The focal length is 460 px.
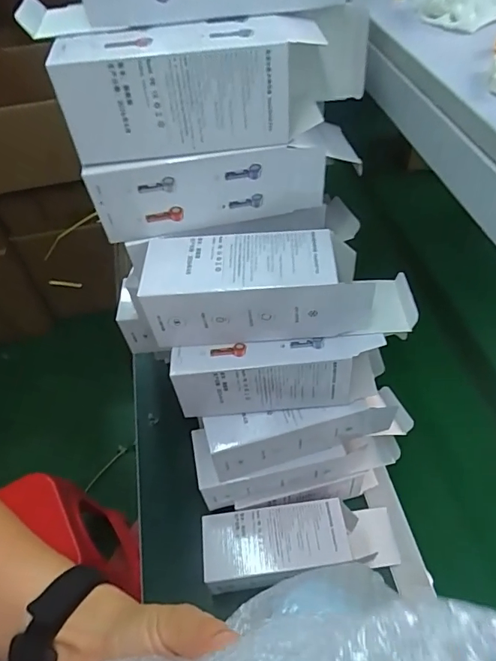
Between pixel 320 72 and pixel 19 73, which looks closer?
pixel 320 72

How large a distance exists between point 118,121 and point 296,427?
0.305 meters

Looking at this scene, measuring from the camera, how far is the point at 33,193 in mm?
1424

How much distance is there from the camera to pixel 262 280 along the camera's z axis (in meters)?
0.371

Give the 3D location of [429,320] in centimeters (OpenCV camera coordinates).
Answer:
(33.6, -1.7, 83.5)

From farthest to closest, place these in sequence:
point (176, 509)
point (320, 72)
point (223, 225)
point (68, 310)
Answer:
point (68, 310) → point (176, 509) → point (223, 225) → point (320, 72)

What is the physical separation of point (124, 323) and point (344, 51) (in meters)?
0.361

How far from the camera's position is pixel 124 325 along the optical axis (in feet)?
1.820

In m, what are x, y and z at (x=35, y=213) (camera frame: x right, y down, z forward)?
(-0.656, -0.361, 1.452)

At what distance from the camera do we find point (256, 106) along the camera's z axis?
0.336 metres

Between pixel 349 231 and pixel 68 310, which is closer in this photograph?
pixel 349 231

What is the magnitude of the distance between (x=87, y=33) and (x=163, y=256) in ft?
0.578

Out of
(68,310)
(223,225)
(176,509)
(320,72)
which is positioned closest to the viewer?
(320,72)

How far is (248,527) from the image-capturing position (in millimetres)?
531

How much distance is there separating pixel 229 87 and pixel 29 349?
155.6cm

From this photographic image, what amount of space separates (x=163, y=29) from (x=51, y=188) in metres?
1.242

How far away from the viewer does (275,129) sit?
1.168ft

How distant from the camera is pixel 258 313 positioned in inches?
15.33

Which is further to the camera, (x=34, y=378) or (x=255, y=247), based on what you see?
(x=34, y=378)

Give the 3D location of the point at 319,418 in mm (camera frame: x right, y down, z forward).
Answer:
(71, 87, 450)

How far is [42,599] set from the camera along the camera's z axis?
281mm

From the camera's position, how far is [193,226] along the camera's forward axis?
0.414 metres
